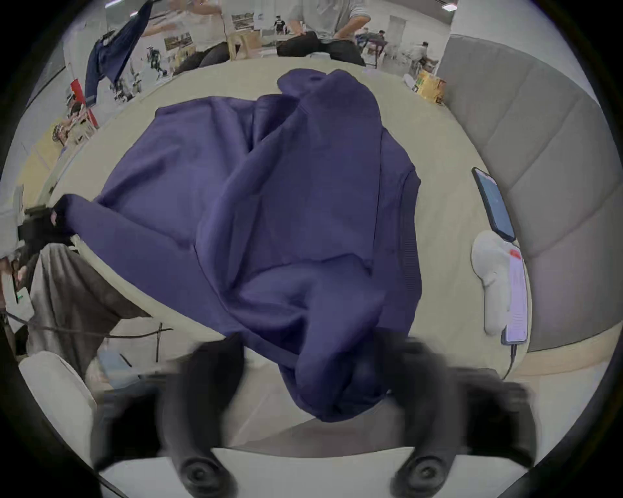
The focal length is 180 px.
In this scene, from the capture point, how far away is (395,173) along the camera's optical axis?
0.201m

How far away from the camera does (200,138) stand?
22.5 centimetres

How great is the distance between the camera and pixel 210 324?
0.137 metres

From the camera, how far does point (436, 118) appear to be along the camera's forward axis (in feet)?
1.157

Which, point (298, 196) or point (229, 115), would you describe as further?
point (229, 115)

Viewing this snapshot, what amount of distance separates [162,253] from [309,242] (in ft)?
0.510

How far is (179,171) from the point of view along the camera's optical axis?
0.666 ft

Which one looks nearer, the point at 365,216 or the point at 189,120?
the point at 365,216

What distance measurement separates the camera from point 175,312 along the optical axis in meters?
0.140

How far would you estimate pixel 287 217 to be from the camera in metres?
0.171

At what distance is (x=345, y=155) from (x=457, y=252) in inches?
7.29

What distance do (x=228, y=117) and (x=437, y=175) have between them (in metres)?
0.356

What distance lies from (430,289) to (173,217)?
0.297 metres

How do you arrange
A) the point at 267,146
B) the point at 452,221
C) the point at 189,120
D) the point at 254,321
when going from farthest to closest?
the point at 189,120
the point at 452,221
the point at 267,146
the point at 254,321

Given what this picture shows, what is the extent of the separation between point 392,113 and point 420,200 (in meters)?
0.262

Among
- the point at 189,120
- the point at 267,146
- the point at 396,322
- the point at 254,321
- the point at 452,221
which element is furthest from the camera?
the point at 189,120

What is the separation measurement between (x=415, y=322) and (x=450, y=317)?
1.90 inches

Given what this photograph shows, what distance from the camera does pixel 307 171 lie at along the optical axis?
0.620 feet

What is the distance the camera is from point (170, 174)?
7.91 inches

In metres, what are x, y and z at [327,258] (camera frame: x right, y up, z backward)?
(0.013, -0.007, -0.160)

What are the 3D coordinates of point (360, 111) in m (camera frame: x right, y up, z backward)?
(0.075, 0.211, -0.223)

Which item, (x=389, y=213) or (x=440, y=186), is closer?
(x=389, y=213)

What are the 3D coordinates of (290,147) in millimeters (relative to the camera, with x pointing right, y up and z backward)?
(-24, 118, -192)
